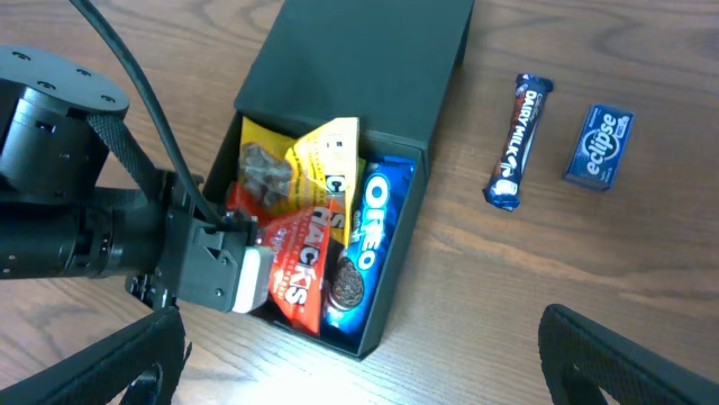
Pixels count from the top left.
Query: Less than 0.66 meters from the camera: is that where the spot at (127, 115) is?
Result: Yes
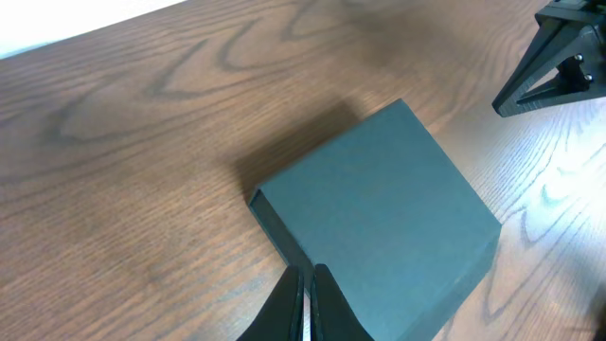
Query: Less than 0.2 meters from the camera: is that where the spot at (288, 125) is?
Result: No
